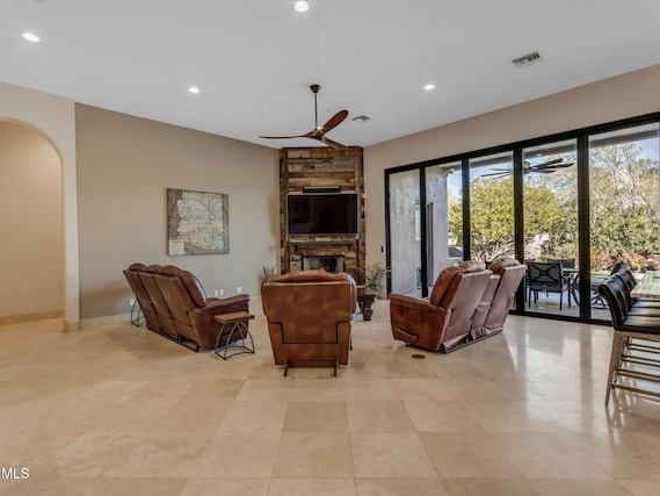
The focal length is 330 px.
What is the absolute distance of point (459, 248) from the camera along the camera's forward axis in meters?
6.45

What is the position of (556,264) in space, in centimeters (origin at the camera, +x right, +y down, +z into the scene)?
(356, 26, 538)

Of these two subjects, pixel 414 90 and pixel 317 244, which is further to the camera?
pixel 317 244

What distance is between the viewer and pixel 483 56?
4045mm

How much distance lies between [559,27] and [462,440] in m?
4.11

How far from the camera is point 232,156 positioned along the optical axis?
6.84 meters

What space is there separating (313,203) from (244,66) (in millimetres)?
3515

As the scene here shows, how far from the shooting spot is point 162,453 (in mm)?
1991

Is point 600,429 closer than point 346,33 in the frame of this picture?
Yes

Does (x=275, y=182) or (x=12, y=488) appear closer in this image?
(x=12, y=488)

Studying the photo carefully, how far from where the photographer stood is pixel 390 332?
4716mm

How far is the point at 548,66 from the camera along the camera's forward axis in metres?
4.36

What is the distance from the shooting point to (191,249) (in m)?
6.15

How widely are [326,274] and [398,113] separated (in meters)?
3.88

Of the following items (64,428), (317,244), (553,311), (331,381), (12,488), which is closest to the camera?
(12,488)

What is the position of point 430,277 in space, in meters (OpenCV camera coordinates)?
(2.09, 0.61, 7.00)

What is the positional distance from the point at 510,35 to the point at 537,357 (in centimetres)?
350

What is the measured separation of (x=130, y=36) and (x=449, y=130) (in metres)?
5.35

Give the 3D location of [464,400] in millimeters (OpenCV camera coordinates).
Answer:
(1080, 1229, 2717)

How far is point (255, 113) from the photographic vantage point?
5517 mm

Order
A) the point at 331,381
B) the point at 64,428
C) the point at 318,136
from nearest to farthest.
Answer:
the point at 64,428
the point at 331,381
the point at 318,136

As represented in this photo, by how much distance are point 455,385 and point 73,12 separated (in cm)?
494

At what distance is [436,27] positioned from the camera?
11.3 feet
